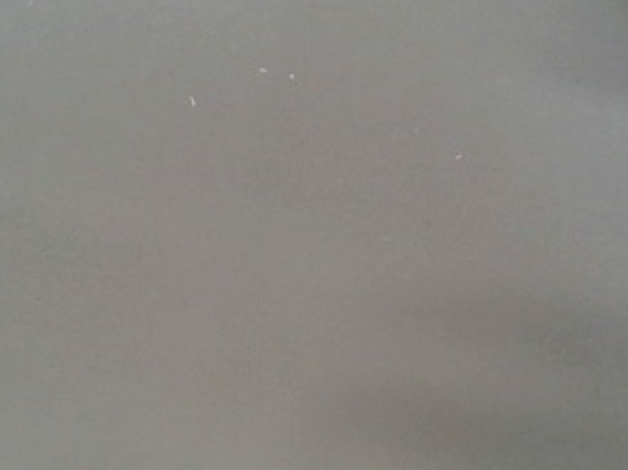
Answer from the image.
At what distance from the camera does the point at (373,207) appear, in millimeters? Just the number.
606
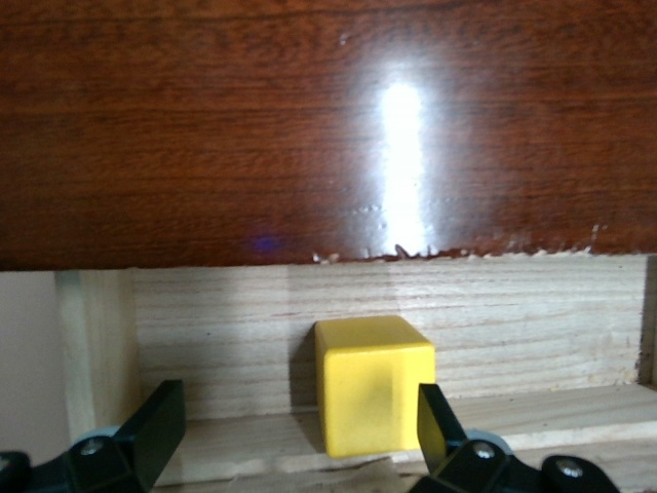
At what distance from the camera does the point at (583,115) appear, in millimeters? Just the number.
132
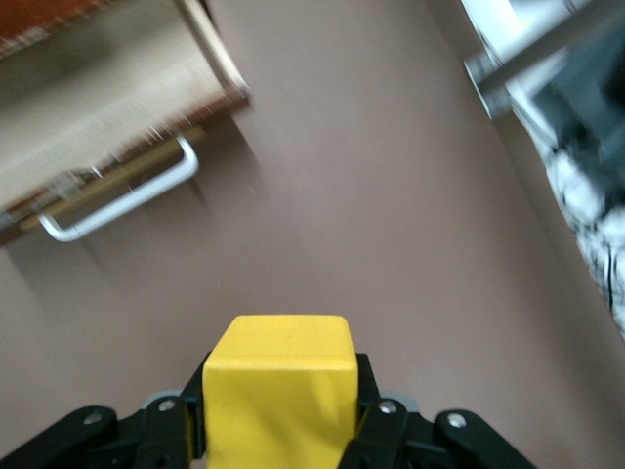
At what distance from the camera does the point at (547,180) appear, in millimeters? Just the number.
583
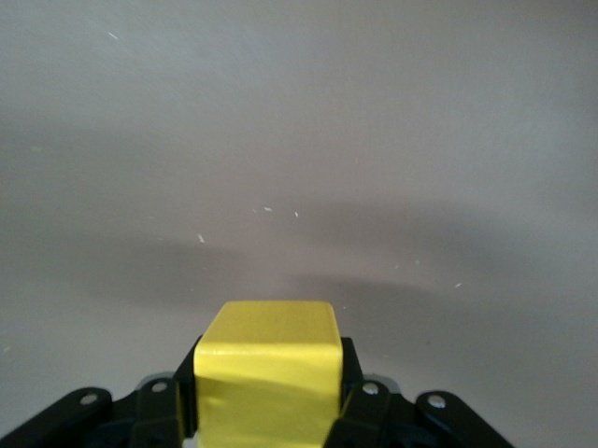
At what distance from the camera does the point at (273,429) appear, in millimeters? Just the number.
127
